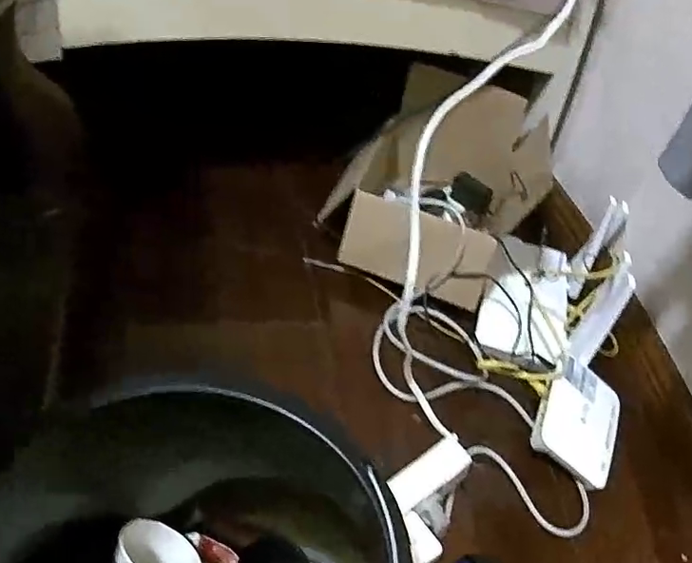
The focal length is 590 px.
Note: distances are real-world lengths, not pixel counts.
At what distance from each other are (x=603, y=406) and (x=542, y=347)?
10.9 cm

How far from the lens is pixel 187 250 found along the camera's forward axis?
784mm

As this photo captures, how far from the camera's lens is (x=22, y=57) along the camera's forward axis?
1.788 feet

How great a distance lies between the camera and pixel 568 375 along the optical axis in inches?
26.26

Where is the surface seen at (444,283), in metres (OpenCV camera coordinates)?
(0.128, 0.001, 0.757)

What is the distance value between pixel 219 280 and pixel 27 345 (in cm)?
28.8

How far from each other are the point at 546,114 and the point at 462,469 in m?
0.627

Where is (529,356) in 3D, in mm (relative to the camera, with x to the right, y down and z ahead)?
(233, 84, 706)

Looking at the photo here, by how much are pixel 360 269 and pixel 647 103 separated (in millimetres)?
491

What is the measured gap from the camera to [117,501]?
0.385 metres

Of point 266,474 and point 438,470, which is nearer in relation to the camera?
point 266,474

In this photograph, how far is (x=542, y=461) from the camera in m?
0.631

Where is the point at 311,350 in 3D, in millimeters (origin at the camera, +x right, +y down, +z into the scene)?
(-41, 82, 694)

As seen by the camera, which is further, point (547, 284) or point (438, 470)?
point (547, 284)

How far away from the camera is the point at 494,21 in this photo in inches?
30.29

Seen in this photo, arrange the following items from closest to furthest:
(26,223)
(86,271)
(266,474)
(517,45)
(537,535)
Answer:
1. (266,474)
2. (537,535)
3. (26,223)
4. (86,271)
5. (517,45)

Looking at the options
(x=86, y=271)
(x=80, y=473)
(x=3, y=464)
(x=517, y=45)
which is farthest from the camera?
(x=517, y=45)

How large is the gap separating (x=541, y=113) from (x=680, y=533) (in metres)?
0.643

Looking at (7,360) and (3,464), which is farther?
(7,360)

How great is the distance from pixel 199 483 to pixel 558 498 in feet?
1.356

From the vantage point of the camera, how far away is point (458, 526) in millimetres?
556

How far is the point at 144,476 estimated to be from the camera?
384 millimetres

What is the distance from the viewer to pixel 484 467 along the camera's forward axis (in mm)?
614
